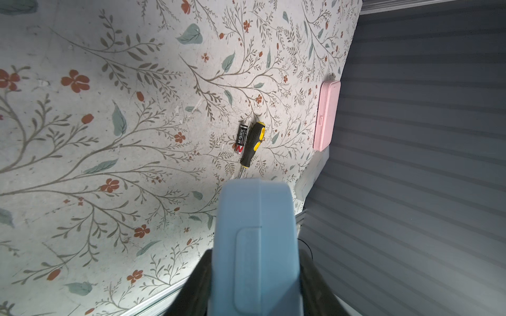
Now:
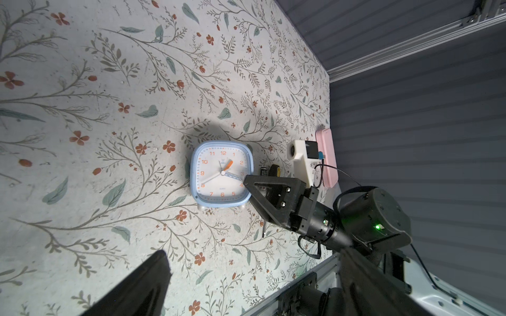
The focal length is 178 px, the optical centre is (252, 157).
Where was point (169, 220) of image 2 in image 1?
[87, 192]
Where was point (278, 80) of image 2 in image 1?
out of view
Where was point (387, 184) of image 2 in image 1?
[378, 159]
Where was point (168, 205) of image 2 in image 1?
[83, 173]
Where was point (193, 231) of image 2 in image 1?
[131, 203]
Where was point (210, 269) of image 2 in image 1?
[157, 240]
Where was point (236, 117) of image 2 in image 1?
[212, 44]
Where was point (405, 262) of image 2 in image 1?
moved
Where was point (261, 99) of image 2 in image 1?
[258, 20]
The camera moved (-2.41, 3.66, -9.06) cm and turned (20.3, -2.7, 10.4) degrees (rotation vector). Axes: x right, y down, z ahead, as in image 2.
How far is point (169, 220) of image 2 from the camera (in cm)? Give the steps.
In image 1: (87, 192)
Lens distortion: small
With the camera's turn undone = (87, 192) rotated by (-20.3, 2.7, -10.4) degrees = (90, 297)
Shift in x = 90 - 169 = -79 px
Pixels from centre = 90 - 252 = -162 px
Depth = (focal length * move right - pixels from centre * move ahead) / shift = (178 * (-2.41) - (-162) * (-9.06)) / (-79) = (-428.98 - 1467.72) / (-79) = -1896.7 / (-79) = 24.0 cm
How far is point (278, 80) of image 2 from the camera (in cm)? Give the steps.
In image 1: out of view, so can't triangulate
Depth by eye: about 46.9 cm
